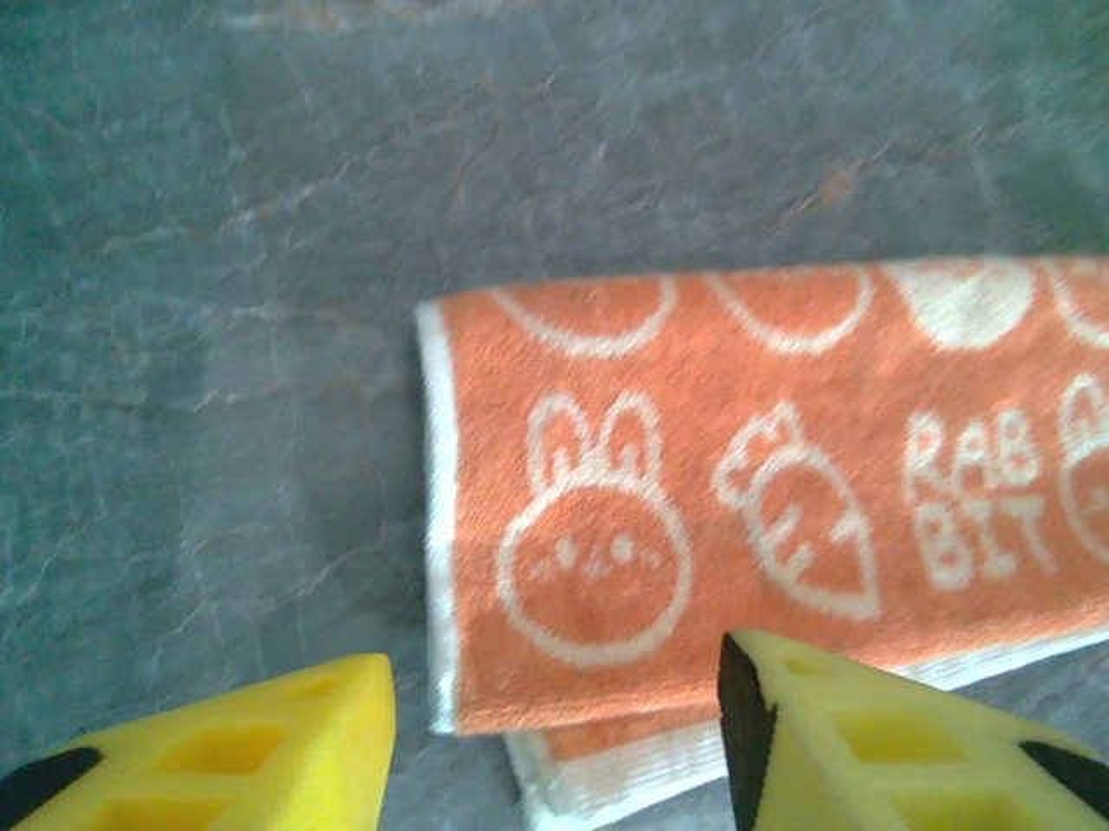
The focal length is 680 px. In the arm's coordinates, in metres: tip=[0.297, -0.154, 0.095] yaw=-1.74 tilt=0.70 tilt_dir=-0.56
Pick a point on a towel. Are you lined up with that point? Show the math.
Towel: pixel (849, 459)
Going straight down, the gripper lands at: (467, 618)
Gap right in the image ≈ 0.104 m
Gap up in the image ≈ 0.039 m
Image right, in the arm's axes = (cos(yaw), sin(yaw)) = (cos(-1.74), sin(-1.74)) = (-0.168, -0.986)
Image up, in the arm's axes = (-sin(yaw), cos(yaw)) = (0.986, -0.168)
Move = gap right × image right + gap up × image up = 0.104 × (-0.168, -0.986) + 0.039 × (0.986, -0.168) = (0.021, -0.109) m
New position = tip + move = (0.297, -0.154) + (0.021, -0.109) = (0.318, -0.263) m
Length of the move = √(0.021² + (-0.109)²) = 0.111 m
Lined up (within 0.02 m)? 0.111 ≥ 0.02, so no
